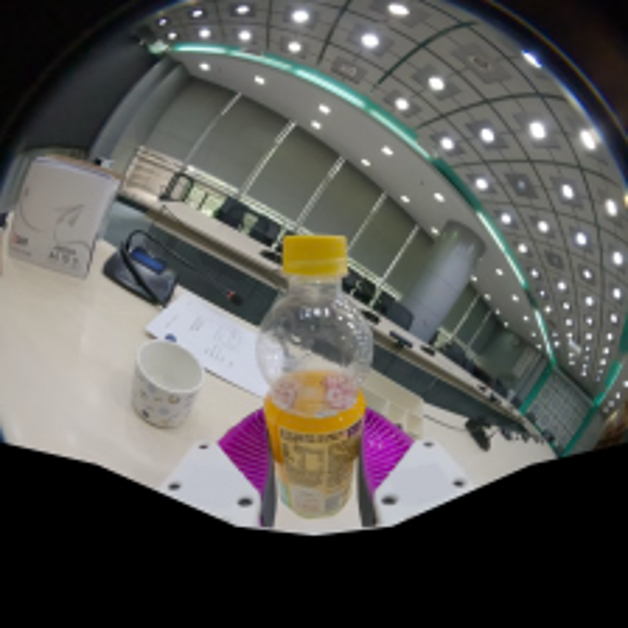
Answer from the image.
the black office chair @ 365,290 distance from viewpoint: 575.4 cm
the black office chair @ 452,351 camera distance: 362.6 cm
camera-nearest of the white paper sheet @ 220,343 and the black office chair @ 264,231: the white paper sheet
